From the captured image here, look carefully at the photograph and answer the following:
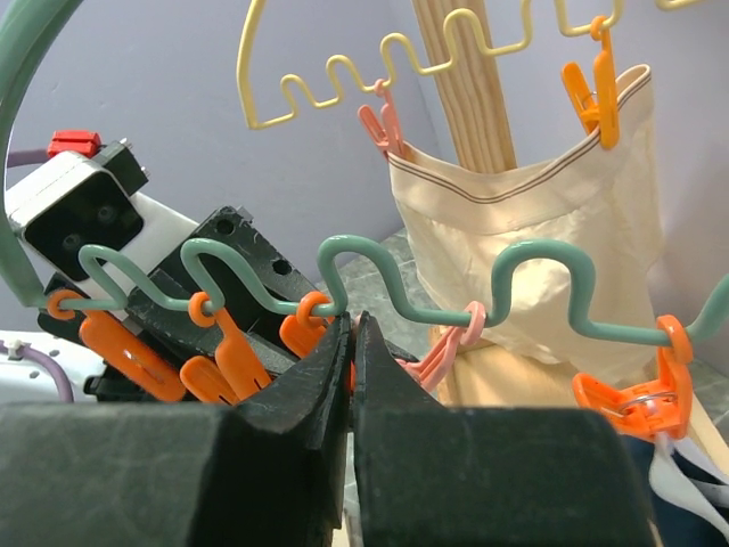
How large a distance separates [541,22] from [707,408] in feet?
1.338

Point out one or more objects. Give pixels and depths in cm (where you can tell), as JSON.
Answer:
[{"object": "beige garment", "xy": [535, 205], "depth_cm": 34.4}, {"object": "hanger wire", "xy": [540, 248]}]

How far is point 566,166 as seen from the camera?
301 mm

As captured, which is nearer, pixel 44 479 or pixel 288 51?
pixel 44 479

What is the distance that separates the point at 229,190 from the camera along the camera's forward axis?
701 mm

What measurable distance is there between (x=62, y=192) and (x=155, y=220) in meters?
0.039

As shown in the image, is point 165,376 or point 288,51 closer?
point 165,376

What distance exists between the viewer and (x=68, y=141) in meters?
0.190

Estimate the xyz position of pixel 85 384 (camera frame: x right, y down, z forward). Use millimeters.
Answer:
(-189, 74, 291)

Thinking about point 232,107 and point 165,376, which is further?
point 232,107

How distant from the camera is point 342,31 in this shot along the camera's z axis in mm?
654

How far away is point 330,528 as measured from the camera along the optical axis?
0.262 feet

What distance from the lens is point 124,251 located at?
0.198m

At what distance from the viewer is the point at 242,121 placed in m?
0.659

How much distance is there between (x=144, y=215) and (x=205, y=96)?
495 millimetres

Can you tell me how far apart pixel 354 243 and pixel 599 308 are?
0.948ft

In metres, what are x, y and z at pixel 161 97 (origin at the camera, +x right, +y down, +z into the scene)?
(-0.290, -0.238, 0.605)

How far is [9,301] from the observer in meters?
0.650
